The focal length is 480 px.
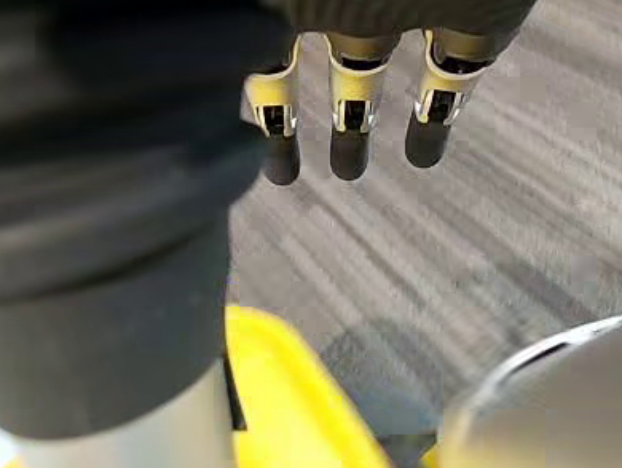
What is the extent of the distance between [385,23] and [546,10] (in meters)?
0.675

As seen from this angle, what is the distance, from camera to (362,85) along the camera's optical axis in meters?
0.144

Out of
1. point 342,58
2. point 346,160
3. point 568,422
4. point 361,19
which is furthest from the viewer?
point 346,160

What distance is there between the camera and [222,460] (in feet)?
0.243

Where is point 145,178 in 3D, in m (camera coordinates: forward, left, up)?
(0.051, 0.017, 0.006)

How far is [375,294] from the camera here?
0.651m

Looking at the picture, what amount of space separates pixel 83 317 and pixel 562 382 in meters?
0.104

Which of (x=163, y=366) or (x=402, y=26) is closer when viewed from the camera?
(x=163, y=366)

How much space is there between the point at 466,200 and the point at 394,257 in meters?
0.122

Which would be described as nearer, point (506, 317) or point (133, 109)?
point (133, 109)

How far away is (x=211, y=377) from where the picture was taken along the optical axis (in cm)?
6.8

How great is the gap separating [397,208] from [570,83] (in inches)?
10.66

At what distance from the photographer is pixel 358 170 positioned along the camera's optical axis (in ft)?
0.622

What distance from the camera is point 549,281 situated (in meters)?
0.544

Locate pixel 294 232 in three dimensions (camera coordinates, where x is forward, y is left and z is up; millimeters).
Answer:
(744, 26, 3)

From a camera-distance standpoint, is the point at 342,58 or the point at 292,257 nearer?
the point at 342,58

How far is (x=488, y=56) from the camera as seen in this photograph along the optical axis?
121 millimetres

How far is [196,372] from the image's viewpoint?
0.065m

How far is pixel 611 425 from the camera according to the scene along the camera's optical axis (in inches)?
3.68

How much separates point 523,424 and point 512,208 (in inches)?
20.12

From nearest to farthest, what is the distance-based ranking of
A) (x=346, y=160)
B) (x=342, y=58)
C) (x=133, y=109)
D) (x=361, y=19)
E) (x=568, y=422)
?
(x=133, y=109)
(x=361, y=19)
(x=568, y=422)
(x=342, y=58)
(x=346, y=160)

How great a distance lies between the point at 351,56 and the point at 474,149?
544 millimetres

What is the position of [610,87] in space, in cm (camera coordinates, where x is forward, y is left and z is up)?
(55.9, -36.5, 17.9)
